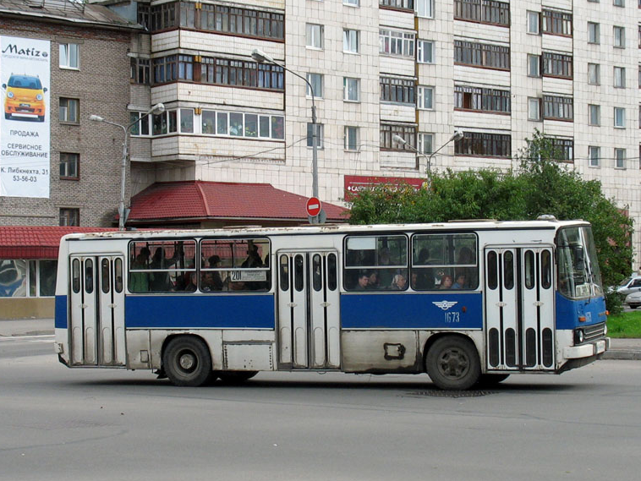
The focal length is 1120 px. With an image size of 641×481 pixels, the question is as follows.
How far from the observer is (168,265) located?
19.5 metres

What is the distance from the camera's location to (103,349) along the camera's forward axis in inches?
781

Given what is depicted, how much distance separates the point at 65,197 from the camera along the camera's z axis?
165ft

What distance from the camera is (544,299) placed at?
16924 mm

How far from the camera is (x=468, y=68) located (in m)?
60.4

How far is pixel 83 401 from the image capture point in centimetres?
1699

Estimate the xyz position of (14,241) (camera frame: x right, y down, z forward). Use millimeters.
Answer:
(-12661, 32, 46778)

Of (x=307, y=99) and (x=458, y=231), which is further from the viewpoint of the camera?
(x=307, y=99)

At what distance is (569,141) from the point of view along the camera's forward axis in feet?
215

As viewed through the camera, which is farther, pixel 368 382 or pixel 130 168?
pixel 130 168

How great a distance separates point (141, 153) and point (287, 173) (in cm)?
690

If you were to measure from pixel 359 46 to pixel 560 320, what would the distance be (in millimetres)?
40675

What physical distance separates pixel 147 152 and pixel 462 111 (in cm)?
1823

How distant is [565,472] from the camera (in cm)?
996

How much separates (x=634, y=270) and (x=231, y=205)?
1170 inches

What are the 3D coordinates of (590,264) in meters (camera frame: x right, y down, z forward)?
(4.36, 0.38, 17.85)

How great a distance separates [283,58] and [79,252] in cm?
3384

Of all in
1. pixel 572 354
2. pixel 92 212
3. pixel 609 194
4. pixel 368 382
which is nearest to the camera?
pixel 572 354

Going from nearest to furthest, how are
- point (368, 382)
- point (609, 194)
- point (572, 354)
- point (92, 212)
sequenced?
1. point (572, 354)
2. point (368, 382)
3. point (92, 212)
4. point (609, 194)

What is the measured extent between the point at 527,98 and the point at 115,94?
2454cm

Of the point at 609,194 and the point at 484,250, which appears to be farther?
the point at 609,194

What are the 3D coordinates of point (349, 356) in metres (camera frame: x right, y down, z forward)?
(0.47, 1.88, 18.11)

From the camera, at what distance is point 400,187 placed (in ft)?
160
